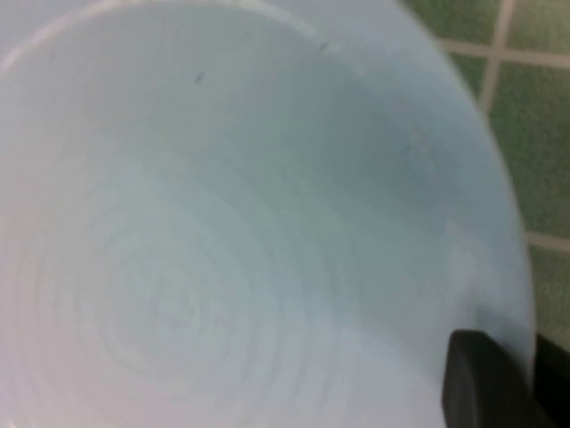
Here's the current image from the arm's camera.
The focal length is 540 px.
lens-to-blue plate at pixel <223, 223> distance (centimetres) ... 14
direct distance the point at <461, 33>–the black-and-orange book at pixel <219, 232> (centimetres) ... Not in view
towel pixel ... No towel in this image
